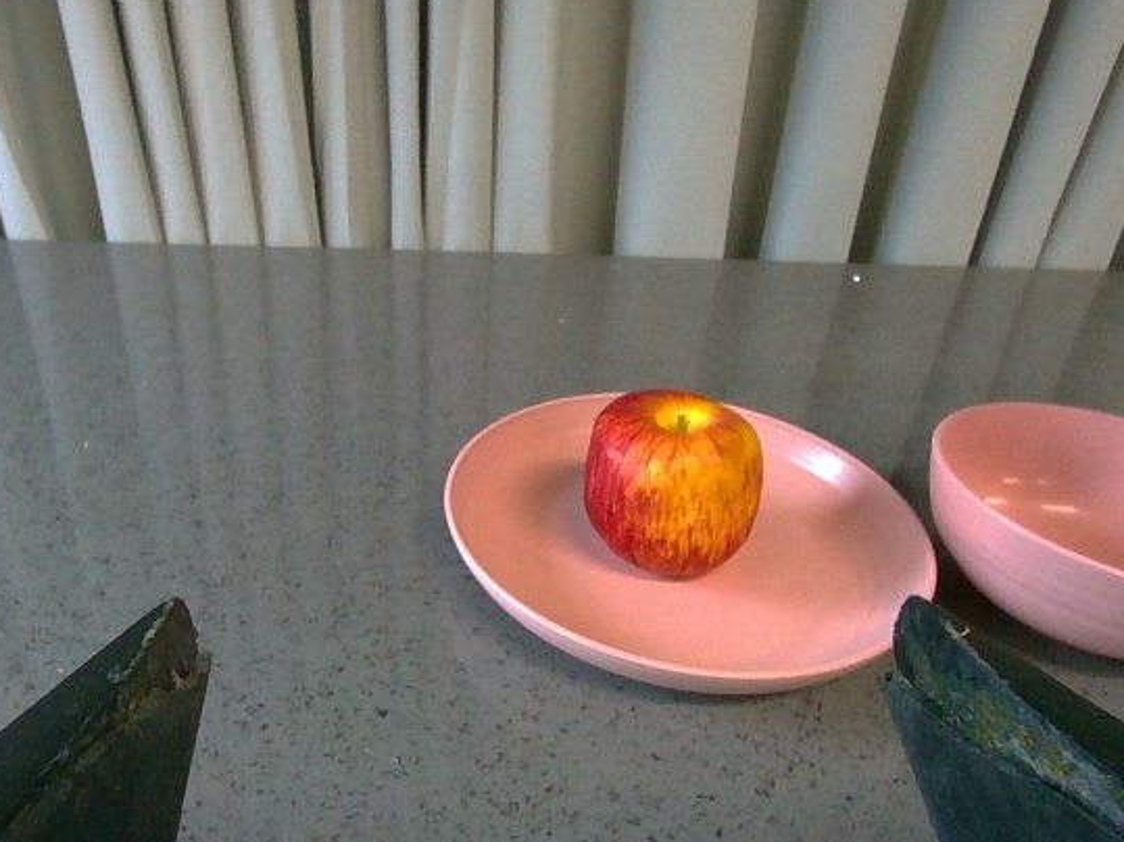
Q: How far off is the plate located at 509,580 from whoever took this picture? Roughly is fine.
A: Approximately 32 cm.
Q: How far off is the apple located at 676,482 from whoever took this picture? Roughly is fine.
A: Approximately 30 cm.
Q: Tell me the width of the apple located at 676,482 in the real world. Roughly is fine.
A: Approximately 7 cm.
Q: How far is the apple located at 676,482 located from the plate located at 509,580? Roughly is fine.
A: Approximately 7 cm.
